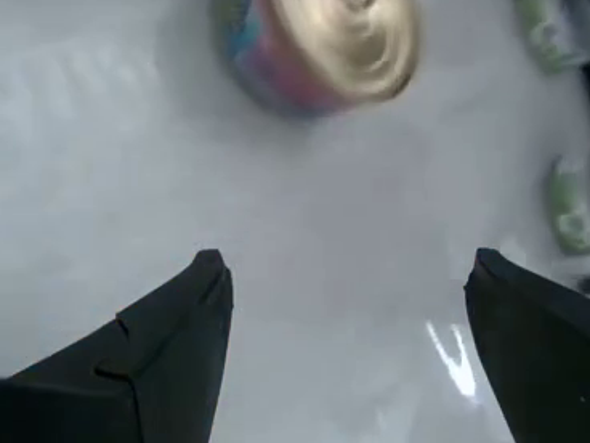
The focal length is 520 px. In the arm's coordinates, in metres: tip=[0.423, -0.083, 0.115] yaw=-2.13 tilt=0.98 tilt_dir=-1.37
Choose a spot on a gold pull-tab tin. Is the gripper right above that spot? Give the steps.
Gold pull-tab tin: at (319, 4)
Spot straight below the gripper: (121, 295)
Gap right in the image ≈ 0.045 m
Gap up in the image ≈ 0.109 m
Image right, in the arm's axes = (cos(yaw), sin(yaw)) = (cos(-2.13), sin(-2.13)) = (-0.531, -0.848)
Image up, in the arm's axes = (-sin(yaw), cos(yaw)) = (0.848, -0.531)
Move = gap right × image right + gap up × image up = 0.045 × (-0.531, -0.848) + 0.109 × (0.848, -0.531) = (0.069, -0.096) m
Goal = tip + move = (0.423, -0.083) + (0.069, -0.096) = (0.492, -0.179) m
Distance to move = √(0.069² + (-0.096)²) = 0.118 m
Lined up (within 0.02 m)? 0.118 ≥ 0.02, so no
